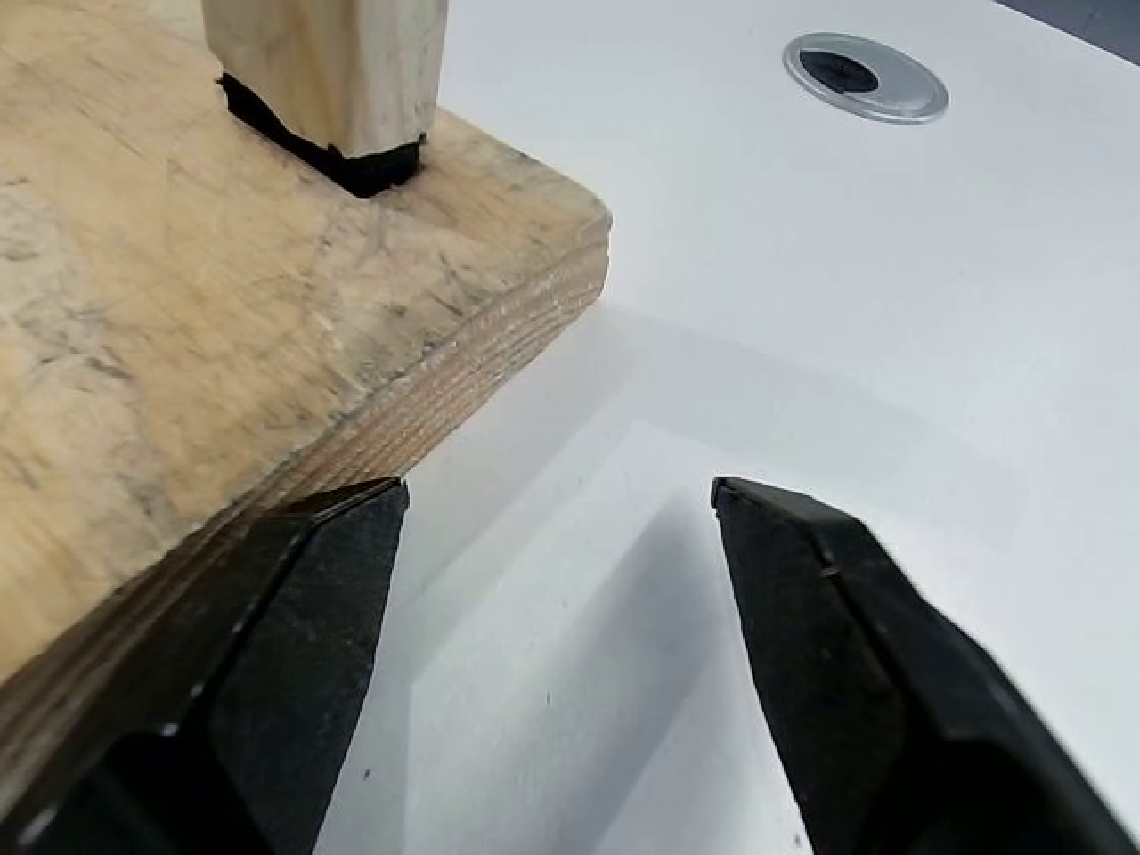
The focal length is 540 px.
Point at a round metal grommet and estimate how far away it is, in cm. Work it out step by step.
Pixel: (861, 75)
Opposite edges: (786, 51), (947, 105)
Size in pixels = sqrt((947 - 786)^2 + (105 - 51)^2) = 170 px
True size ≈ 6.2 cm
Distance = focal length * true size / size in pixels = 540 * 6.2 / 170 = 19.7 cm
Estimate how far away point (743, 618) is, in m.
0.09
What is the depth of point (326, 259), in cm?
9.7
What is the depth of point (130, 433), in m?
0.08
